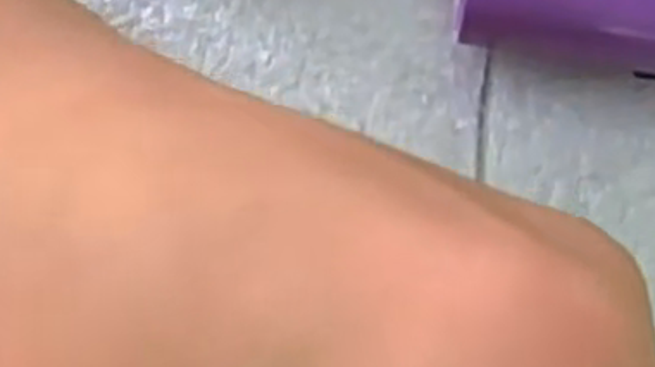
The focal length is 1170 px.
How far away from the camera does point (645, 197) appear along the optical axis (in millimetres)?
194

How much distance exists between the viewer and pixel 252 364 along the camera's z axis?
11.2 centimetres

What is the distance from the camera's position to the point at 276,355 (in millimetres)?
112

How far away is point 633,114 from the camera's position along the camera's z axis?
0.199 m

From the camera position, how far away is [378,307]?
0.110m

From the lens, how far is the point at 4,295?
11.8 centimetres

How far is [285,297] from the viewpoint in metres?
0.113

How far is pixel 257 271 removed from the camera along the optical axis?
0.376 ft

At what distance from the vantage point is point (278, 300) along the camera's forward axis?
113mm

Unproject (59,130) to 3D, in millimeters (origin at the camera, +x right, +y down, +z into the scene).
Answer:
(-28, -6, 127)
